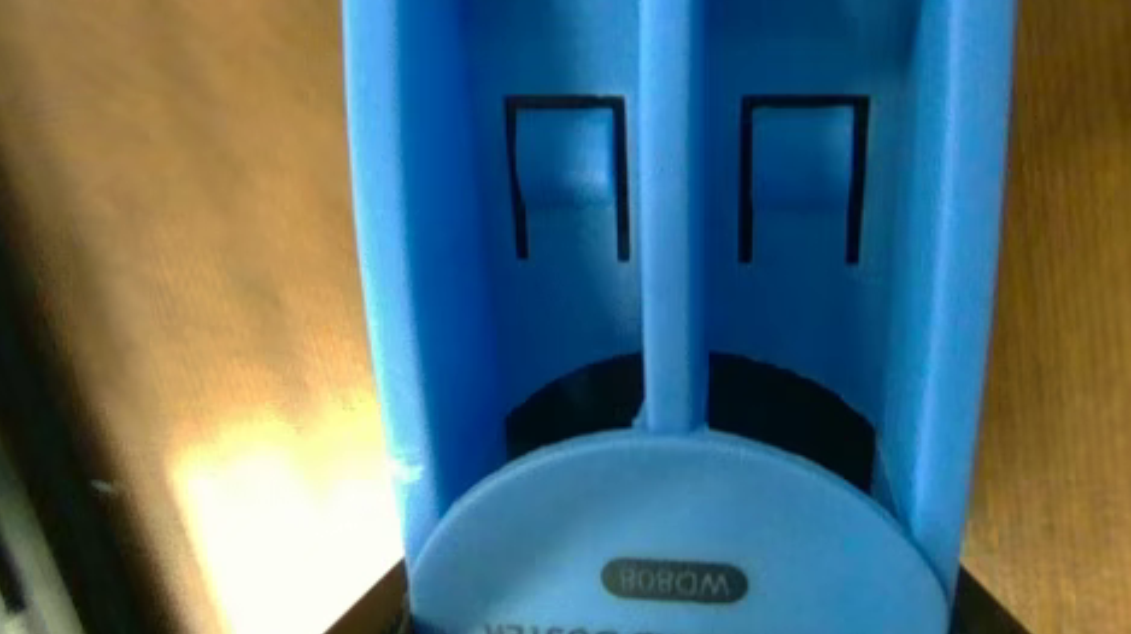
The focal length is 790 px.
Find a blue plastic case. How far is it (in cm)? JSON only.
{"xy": [681, 51], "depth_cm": 6.1}
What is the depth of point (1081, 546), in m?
0.150
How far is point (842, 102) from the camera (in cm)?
6.8
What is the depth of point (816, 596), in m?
0.068
